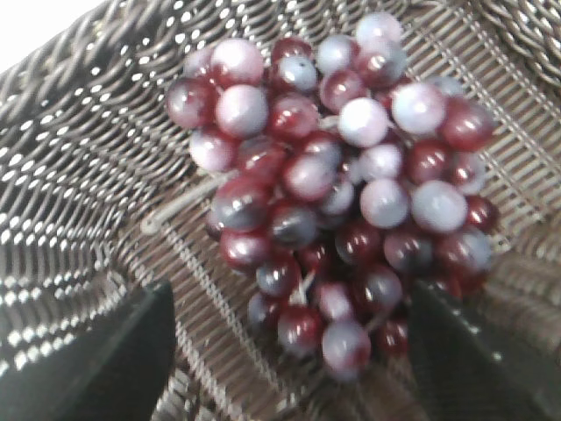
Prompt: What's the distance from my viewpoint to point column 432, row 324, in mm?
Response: about 102 millimeters

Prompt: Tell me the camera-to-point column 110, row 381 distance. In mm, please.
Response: about 82 millimeters

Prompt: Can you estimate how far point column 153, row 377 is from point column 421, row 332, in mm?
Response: about 67 millimeters

